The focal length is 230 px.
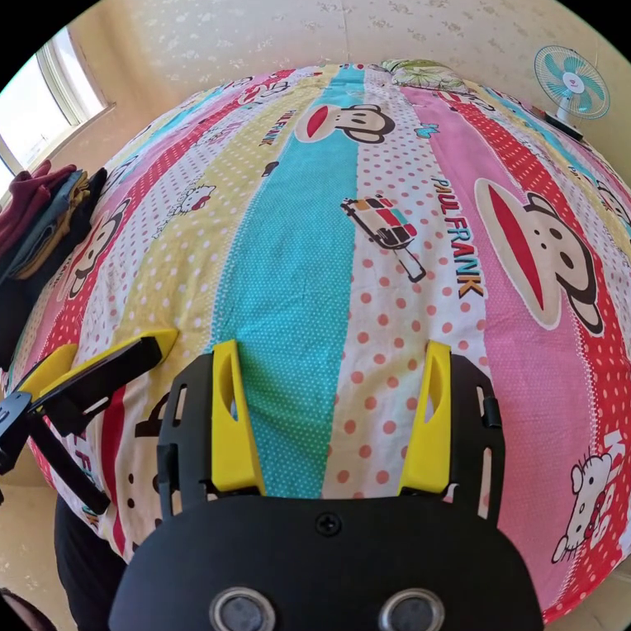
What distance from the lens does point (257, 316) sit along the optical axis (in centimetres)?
17.2

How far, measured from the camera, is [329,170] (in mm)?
260

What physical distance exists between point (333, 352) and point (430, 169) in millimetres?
275

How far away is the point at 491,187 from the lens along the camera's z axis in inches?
8.59

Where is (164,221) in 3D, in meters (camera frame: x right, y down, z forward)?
(-0.193, -0.124, 0.253)

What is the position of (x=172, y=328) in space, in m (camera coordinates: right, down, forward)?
(-0.122, 0.008, 0.177)

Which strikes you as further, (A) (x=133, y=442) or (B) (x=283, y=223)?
(B) (x=283, y=223)

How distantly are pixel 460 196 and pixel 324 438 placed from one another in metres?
0.284

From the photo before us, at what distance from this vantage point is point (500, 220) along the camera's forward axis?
0.191 metres

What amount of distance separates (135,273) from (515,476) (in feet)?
1.269

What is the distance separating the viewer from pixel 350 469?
11.7 centimetres

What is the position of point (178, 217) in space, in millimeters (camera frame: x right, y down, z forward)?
(-169, -125, 250)

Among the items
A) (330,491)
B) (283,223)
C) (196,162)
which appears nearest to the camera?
(330,491)

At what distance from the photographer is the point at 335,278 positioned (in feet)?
0.591

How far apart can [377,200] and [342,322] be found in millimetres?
150

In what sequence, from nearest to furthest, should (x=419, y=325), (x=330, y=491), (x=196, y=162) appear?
1. (x=330, y=491)
2. (x=419, y=325)
3. (x=196, y=162)

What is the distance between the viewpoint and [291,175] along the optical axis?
0.854ft

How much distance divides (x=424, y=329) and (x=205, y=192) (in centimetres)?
30.6

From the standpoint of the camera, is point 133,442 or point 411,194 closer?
point 133,442

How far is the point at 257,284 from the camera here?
0.185 metres

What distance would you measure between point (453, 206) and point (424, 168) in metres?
0.085

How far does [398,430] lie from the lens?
12.3 cm

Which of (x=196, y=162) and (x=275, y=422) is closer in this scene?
(x=275, y=422)
